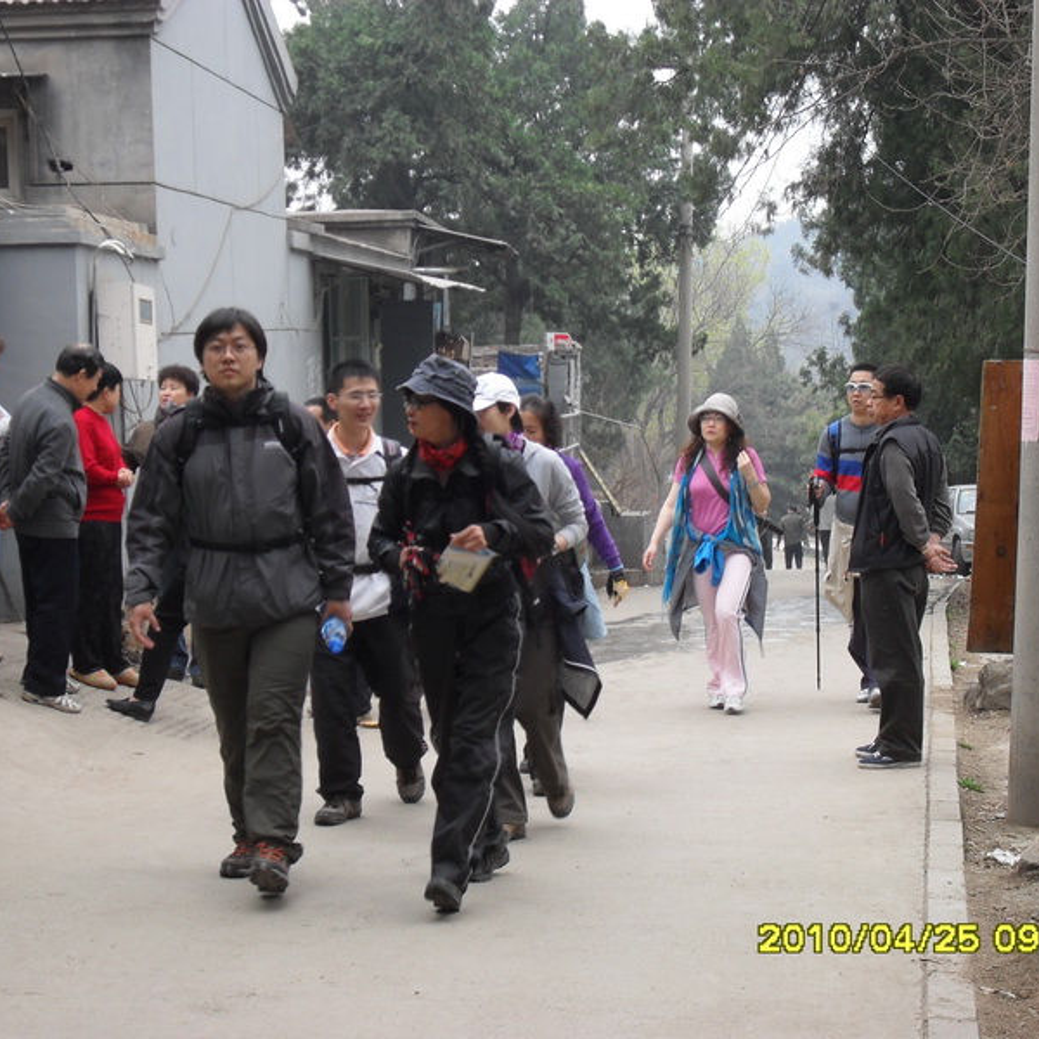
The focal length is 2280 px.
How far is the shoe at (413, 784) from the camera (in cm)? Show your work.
Edge pixels: (415, 766), (415, 804)
Actual span parallel to the image plane ≈ 14.5 cm
Span in the image = 804 - 766 = 38 px
Depth = focal length * actual span / span in the image = 2280 * 14.5 / 38 = 870.0 cm
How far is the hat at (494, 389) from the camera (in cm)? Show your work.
Edge pixels: (474, 396), (520, 396)
Actual span parallel to the image plane ≈ 16.2 cm
Span in the image = 520 - 474 = 46 px
Depth = focal length * actual span / span in the image = 2280 * 16.2 / 46 = 803.0 cm
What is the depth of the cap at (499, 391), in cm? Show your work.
Edge pixels: (474, 395), (520, 396)
Actual span parallel to the image plane ≈ 16.1 cm
Span in the image = sqrt((520 - 474)^2 + (396 - 395)^2) = 46 px
Depth = focal length * actual span / span in the image = 2280 * 16.1 / 46 = 798.0 cm
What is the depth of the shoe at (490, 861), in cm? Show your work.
Edge pixels: (469, 878), (508, 846)
Actual span parallel to the image plane ≈ 15.8 cm
Span in the image = sqrt((508 - 469)^2 + (878 - 846)^2) = 50 px
Depth = focal length * actual span / span in the image = 2280 * 15.8 / 50 = 720.5 cm
